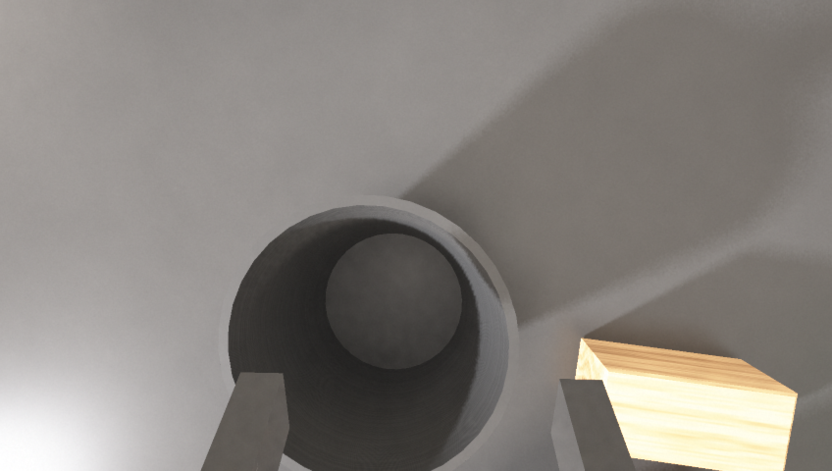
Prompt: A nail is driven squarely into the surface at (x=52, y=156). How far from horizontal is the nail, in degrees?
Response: 90 degrees.

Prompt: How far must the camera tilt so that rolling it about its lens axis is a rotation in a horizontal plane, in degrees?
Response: 6 degrees.

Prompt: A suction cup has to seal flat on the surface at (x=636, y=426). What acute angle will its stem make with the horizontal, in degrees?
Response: 90 degrees.

